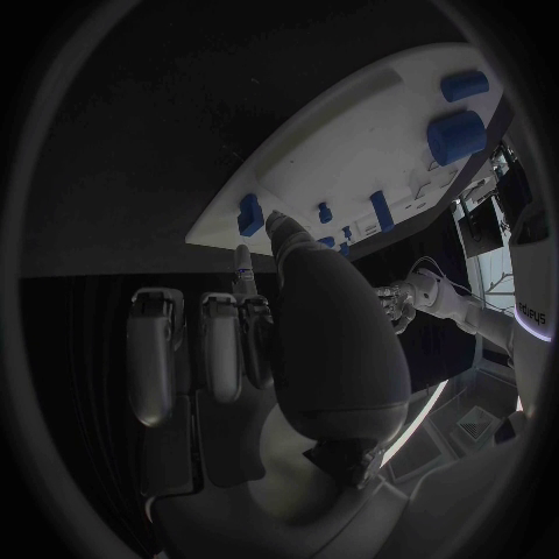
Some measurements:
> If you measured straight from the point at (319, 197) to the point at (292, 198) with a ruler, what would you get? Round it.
~3 cm
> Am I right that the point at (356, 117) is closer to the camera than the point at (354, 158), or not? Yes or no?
yes
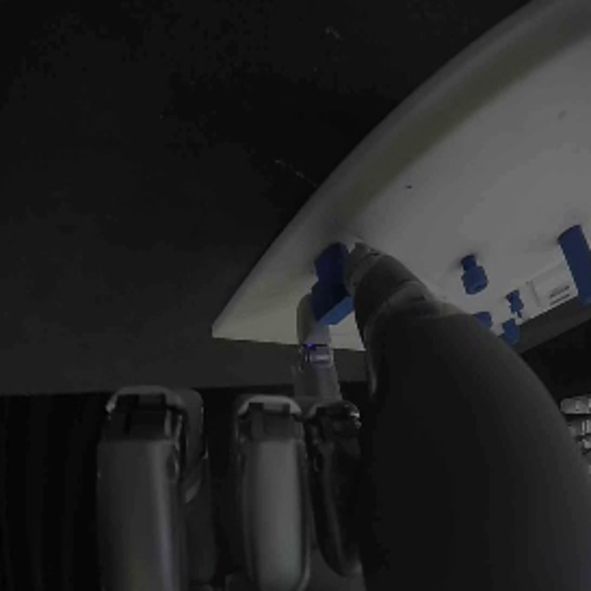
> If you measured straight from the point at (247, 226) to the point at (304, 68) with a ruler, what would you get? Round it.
~6 cm
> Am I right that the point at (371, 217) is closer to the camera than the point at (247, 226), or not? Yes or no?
yes
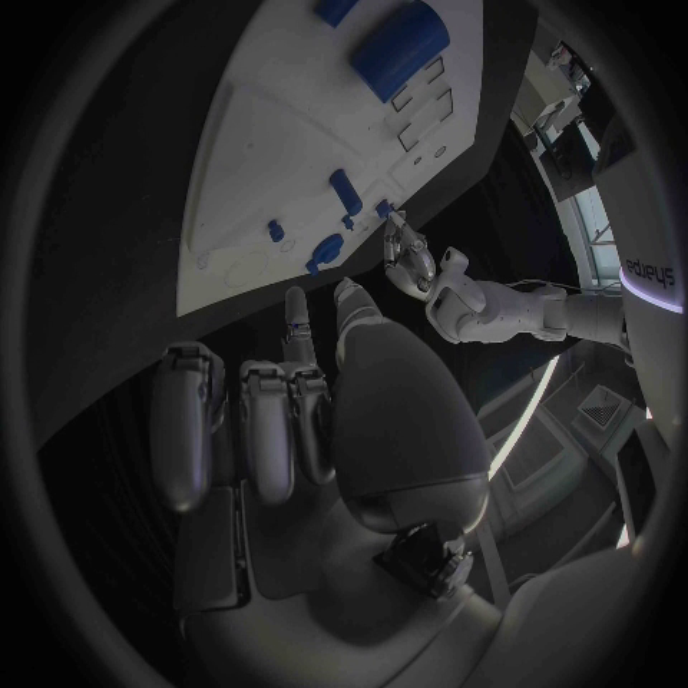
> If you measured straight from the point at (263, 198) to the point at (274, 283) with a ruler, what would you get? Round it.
~21 cm
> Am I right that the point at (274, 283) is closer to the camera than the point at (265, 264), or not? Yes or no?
no
